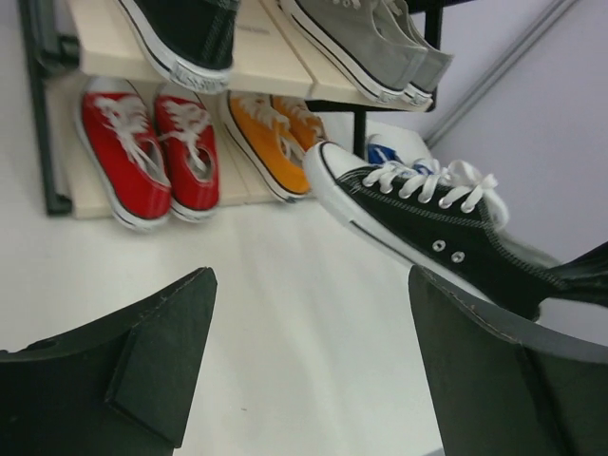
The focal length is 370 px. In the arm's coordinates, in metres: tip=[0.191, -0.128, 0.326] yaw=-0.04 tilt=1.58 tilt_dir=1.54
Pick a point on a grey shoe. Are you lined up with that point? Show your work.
Grey shoe: pixel (357, 33)
Going straight down, the gripper lands at: (168, 432)
Offset right in the picture ~ 0.073 m
Offset up in the picture ~ 0.384 m
Picture right, in the arm's axes = (cos(yaw), sin(yaw)) = (cos(-0.04), sin(-0.04)) = (0.999, -0.040)
Picture up, in the arm's axes = (-sin(yaw), cos(yaw)) = (0.040, 0.999)
Move = offset right * picture right + offset up * picture up = 0.073 * (0.999, -0.040) + 0.384 * (0.040, 0.999) = (0.088, 0.381) m
Target = tip + move = (0.191, -0.128) + (0.088, 0.381) = (0.279, 0.253) m
Length of the move = sqrt(0.088**2 + 0.381**2) = 0.391 m
Lined up (within 0.02 m)? 0.391 >= 0.02, so no
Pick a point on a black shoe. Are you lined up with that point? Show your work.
Black shoe: pixel (442, 220)
Going straight down, the gripper lands at: (168, 432)
Offset right in the picture ~ 0.135 m
Offset up in the picture ~ 0.116 m
Picture right, in the arm's axes = (cos(yaw), sin(yaw)) = (cos(-0.04), sin(-0.04)) = (0.999, -0.040)
Picture up, in the arm's axes = (-sin(yaw), cos(yaw)) = (0.040, 0.999)
Move = offset right * picture right + offset up * picture up = 0.135 * (0.999, -0.040) + 0.116 * (0.040, 0.999) = (0.140, 0.110) m
Target = tip + move = (0.191, -0.128) + (0.140, 0.110) = (0.331, -0.018) m
Length of the move = sqrt(0.140**2 + 0.110**2) = 0.178 m
Lined up (within 0.02 m)? 0.178 >= 0.02, so no
